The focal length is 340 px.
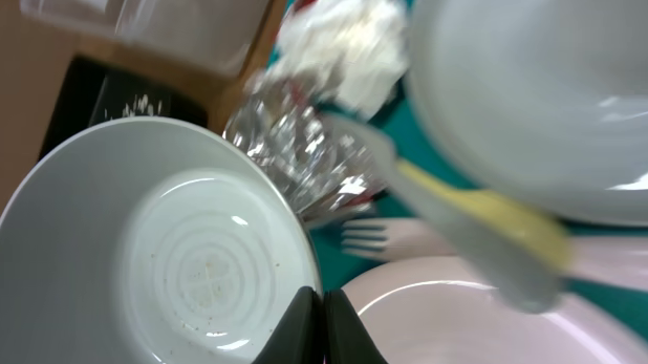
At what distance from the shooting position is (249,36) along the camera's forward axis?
0.31 meters

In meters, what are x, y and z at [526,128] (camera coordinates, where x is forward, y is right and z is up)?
(0.167, 0.100, 0.026)

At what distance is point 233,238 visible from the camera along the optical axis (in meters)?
0.13

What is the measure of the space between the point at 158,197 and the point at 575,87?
0.631 feet

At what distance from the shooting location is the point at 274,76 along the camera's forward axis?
0.20 metres

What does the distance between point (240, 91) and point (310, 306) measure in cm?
25.9

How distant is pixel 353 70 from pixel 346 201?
7.3cm

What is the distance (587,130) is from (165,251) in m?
0.19

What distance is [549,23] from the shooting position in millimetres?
170

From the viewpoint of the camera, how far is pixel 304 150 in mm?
191

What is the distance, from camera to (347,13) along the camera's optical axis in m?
0.18

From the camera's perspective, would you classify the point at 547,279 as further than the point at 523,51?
No

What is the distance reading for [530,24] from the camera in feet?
0.57

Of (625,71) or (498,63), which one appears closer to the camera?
(625,71)

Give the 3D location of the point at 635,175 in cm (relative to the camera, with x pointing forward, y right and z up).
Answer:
(14.3, 13.1, 0.3)

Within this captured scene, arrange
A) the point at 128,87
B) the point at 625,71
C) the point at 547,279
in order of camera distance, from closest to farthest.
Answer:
1. the point at 547,279
2. the point at 625,71
3. the point at 128,87

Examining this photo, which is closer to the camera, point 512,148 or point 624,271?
point 624,271

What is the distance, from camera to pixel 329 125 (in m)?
0.20

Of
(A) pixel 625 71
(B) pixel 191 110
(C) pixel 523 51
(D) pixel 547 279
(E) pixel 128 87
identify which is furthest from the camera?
(E) pixel 128 87

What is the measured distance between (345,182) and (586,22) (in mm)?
140

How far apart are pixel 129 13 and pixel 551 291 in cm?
54.6

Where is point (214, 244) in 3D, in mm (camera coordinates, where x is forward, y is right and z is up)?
(133, -43, -25)

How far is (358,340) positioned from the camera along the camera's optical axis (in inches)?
2.50
